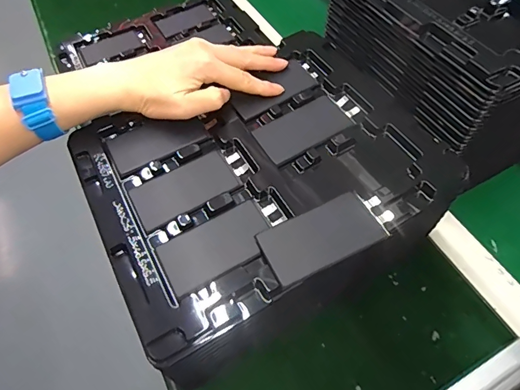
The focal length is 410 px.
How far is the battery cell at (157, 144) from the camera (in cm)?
37.4
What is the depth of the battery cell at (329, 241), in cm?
29.6
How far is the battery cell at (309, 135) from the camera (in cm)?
37.0
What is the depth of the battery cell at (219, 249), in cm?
30.5
